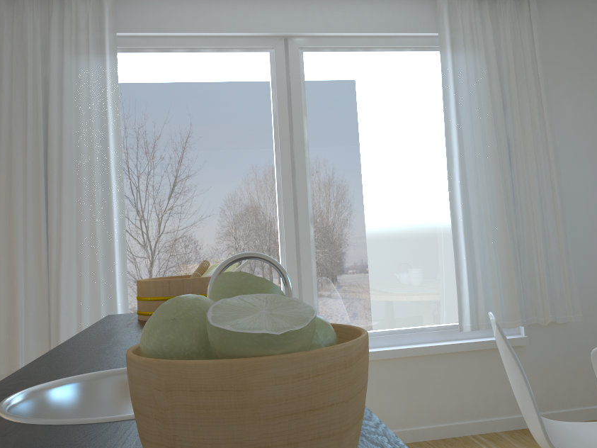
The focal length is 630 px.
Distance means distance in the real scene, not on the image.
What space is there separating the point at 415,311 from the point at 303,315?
349 cm

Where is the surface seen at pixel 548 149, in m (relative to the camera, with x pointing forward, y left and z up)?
(3.88, -1.58, 0.47)

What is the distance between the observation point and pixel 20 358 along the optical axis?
333cm

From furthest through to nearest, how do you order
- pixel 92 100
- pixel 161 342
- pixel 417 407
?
pixel 417 407, pixel 92 100, pixel 161 342

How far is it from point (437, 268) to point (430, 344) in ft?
1.54

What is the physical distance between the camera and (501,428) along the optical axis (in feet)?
12.5

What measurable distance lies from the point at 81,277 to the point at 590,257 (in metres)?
3.06

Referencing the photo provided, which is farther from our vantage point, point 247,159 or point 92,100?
point 247,159

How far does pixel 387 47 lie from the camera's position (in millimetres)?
3905

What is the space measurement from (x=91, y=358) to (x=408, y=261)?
2686 mm

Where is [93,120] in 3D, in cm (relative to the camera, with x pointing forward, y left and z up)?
(348, 113, 57)

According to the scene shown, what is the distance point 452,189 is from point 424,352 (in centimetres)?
99

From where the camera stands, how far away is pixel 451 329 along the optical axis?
3862 millimetres

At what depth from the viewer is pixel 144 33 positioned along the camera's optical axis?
3.63 m

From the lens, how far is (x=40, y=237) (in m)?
3.41

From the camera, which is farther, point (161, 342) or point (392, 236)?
point (392, 236)

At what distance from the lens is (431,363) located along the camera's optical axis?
3.77 metres

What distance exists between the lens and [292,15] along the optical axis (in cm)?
375

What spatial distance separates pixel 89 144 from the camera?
347 centimetres

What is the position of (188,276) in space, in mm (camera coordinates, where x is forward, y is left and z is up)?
(2517, 433, -204)

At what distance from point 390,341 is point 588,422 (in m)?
1.59

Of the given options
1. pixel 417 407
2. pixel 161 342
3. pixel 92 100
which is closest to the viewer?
pixel 161 342
